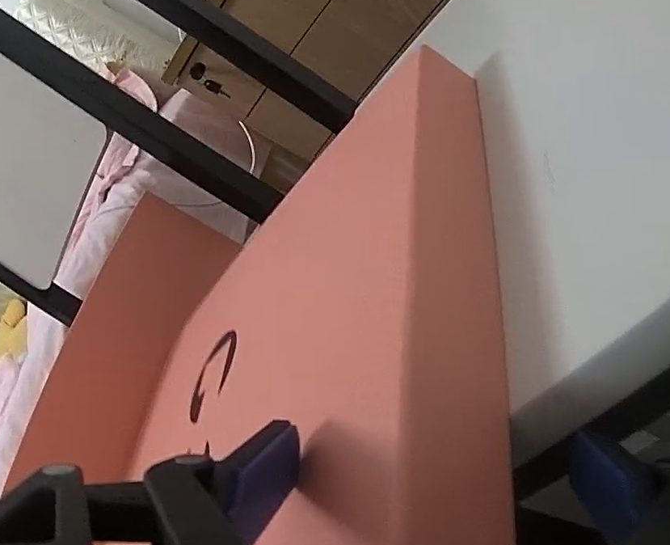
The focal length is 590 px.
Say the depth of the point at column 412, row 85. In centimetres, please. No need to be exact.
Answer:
Around 22 cm.
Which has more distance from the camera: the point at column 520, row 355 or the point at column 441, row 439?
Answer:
The point at column 520, row 355 sits farther back.
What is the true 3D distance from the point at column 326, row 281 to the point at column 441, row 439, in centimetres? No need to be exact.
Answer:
It's about 9 cm.
